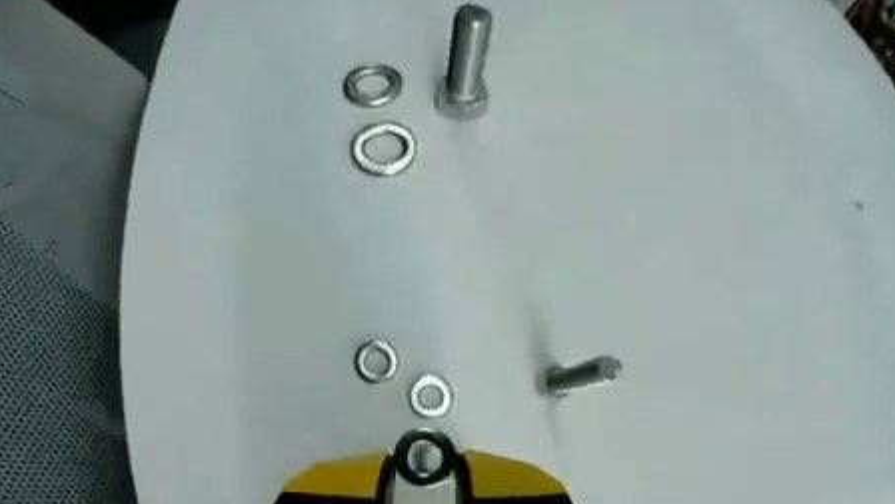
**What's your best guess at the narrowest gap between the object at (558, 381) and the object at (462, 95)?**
144 mm.

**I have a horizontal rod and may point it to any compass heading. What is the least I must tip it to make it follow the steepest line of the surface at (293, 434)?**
0 deg.

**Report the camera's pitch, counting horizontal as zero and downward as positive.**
67 deg.

